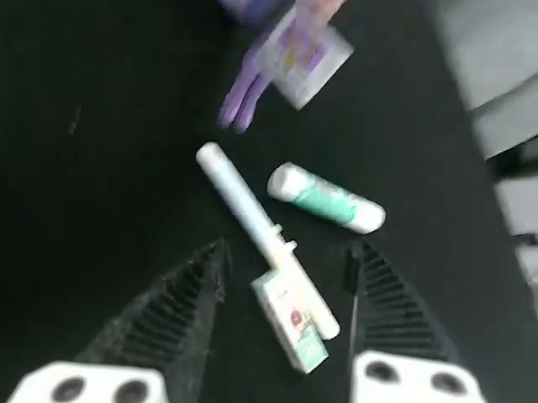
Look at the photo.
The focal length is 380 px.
the white glue stick at x=292, y=184 real width:
24 mm
